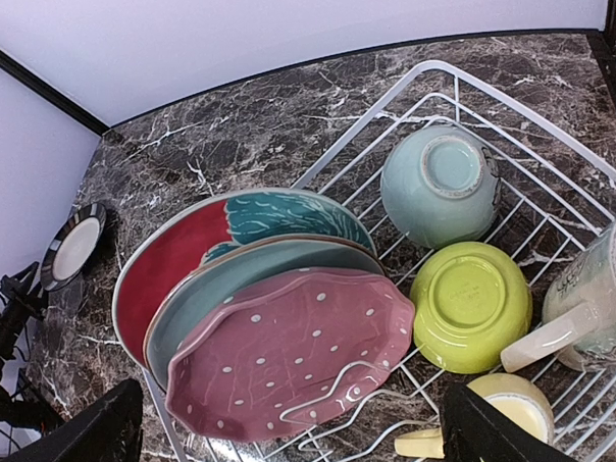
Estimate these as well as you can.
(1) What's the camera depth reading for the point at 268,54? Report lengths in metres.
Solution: 0.56 metres
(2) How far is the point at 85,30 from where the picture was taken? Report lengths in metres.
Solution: 0.52 metres
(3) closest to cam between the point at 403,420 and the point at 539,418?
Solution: the point at 539,418
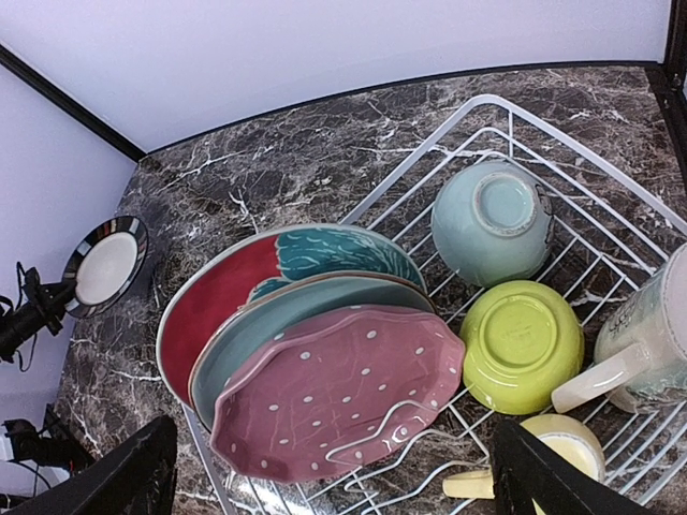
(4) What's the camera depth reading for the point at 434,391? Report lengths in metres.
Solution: 0.28 metres
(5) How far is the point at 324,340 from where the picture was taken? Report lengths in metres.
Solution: 0.21 metres
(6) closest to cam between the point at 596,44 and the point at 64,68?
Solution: the point at 596,44
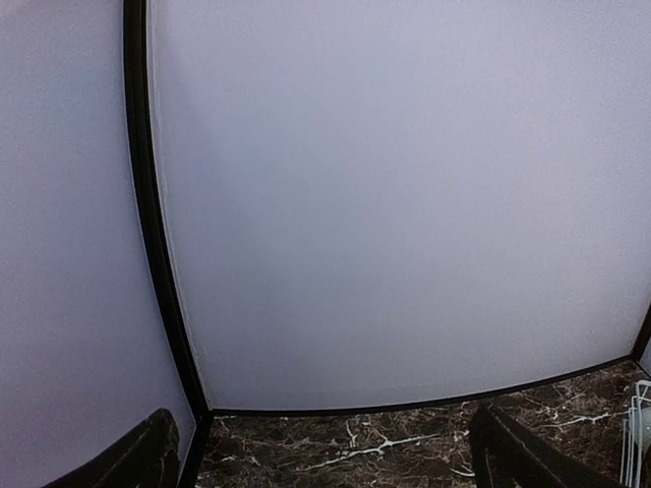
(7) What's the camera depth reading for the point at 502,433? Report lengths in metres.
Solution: 0.07 metres
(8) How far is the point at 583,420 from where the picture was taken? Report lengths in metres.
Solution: 0.53 metres
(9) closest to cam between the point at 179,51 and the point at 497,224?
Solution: the point at 179,51
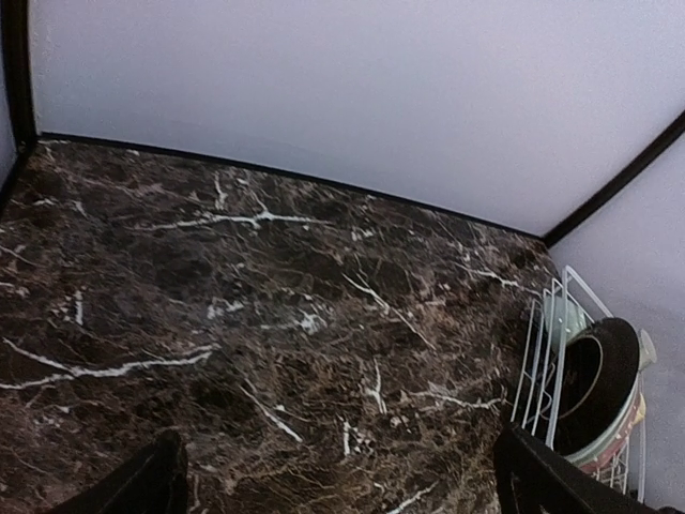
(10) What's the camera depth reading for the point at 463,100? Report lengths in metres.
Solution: 0.51 metres
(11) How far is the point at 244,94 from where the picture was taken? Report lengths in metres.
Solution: 0.46 metres
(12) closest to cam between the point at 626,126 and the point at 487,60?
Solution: the point at 487,60
